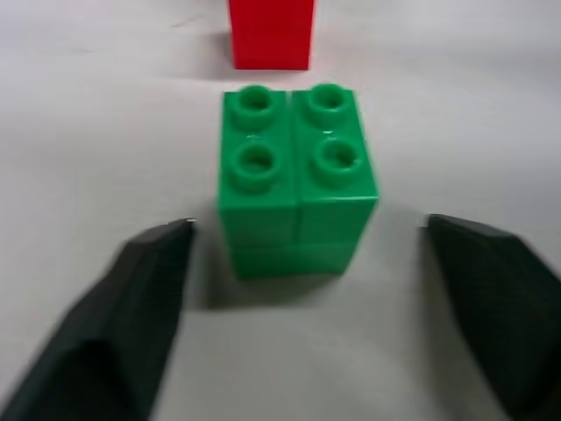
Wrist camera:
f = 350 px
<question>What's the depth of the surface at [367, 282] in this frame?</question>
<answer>0.091m.</answer>
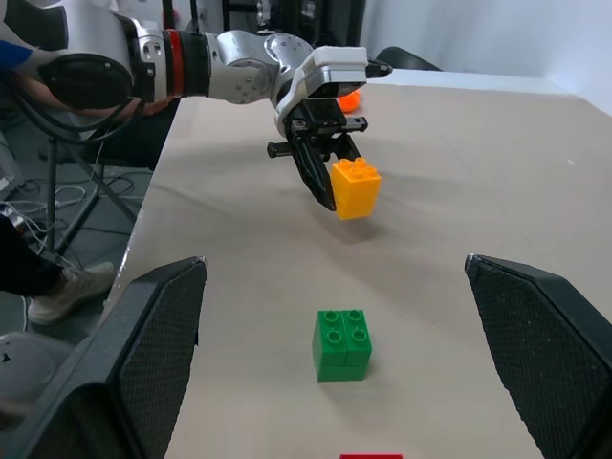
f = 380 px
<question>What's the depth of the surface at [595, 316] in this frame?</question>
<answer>0.066m.</answer>
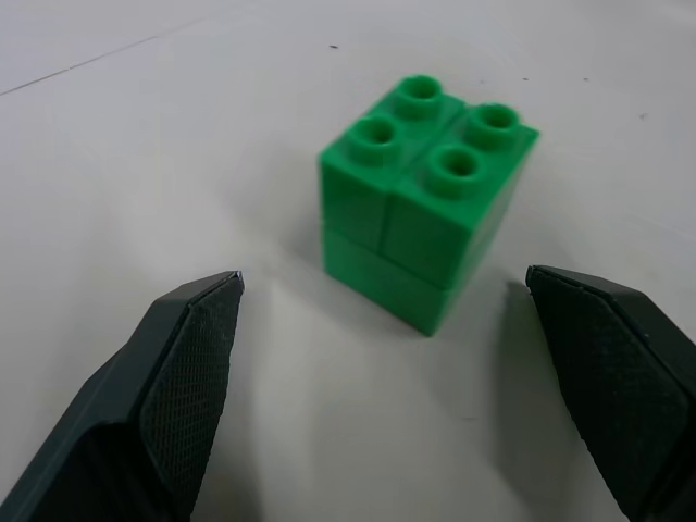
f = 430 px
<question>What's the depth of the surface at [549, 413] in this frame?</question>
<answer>0.086m.</answer>
